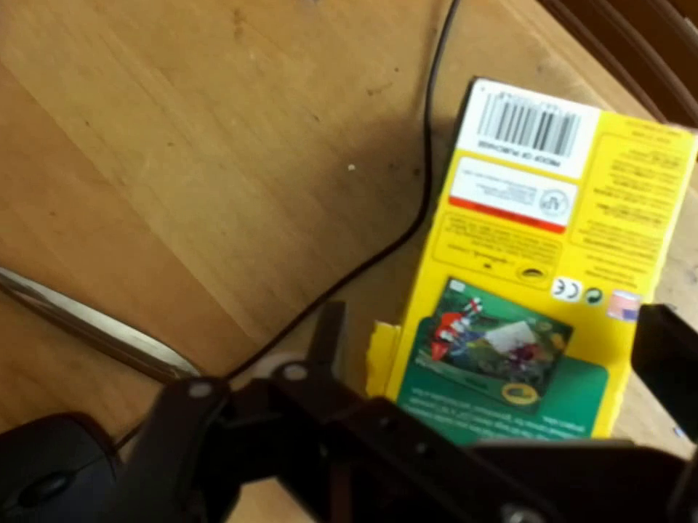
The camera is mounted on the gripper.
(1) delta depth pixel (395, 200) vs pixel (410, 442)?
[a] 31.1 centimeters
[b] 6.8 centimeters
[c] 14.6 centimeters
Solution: [c]
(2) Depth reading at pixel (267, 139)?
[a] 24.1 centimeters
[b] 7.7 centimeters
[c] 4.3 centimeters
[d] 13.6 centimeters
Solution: [a]
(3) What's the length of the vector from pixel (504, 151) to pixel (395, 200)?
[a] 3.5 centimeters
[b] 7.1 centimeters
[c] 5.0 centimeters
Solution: [b]
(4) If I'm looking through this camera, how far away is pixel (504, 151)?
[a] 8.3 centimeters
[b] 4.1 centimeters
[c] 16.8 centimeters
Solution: [c]
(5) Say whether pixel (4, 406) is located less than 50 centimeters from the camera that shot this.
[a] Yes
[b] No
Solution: [a]
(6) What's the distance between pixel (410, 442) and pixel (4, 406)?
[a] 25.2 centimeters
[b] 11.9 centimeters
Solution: [a]
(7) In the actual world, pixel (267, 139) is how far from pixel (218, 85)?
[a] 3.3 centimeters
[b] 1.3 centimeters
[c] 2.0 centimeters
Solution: [a]
